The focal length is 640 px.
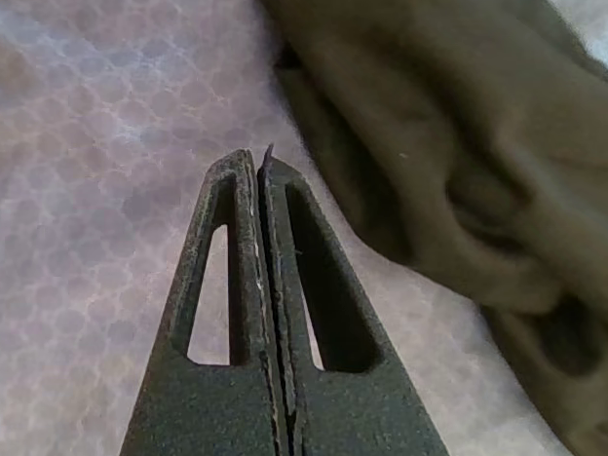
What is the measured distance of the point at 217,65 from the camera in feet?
0.528

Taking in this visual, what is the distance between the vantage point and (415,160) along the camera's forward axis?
0.537ft

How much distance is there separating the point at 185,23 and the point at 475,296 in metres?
0.111

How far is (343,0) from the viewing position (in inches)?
5.79

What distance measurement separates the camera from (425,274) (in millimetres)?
184

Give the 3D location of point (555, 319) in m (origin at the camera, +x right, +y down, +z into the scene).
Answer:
(0.074, 0.027, 0.205)

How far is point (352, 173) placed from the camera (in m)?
0.170

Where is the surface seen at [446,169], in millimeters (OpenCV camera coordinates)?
(35, -15, 168)

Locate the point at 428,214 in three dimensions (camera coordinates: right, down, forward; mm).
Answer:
(31, -3, 169)

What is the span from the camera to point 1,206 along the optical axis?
15.5 centimetres

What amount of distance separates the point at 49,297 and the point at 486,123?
118 mm

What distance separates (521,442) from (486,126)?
12.0 cm

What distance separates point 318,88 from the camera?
165 millimetres

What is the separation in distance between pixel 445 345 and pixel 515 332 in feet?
0.067

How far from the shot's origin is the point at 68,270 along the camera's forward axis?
161 millimetres

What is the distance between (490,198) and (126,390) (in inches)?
4.29

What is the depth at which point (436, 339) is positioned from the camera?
0.678 ft

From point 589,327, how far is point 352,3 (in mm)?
121
